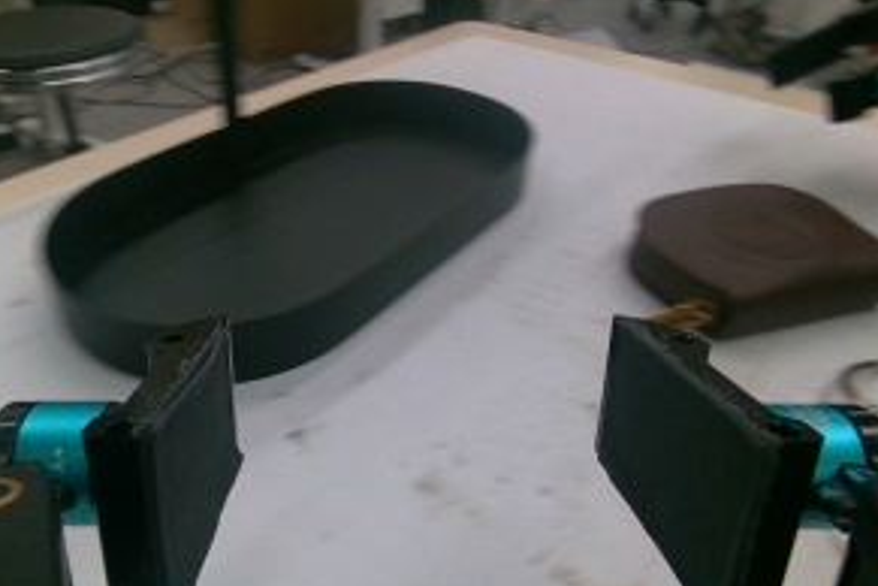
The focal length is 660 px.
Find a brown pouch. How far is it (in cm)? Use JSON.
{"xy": [755, 249], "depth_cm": 29.1}
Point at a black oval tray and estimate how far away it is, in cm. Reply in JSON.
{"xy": [276, 228], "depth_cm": 35.0}
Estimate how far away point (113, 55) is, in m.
1.014
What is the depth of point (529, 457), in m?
0.234
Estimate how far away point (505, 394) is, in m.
0.257
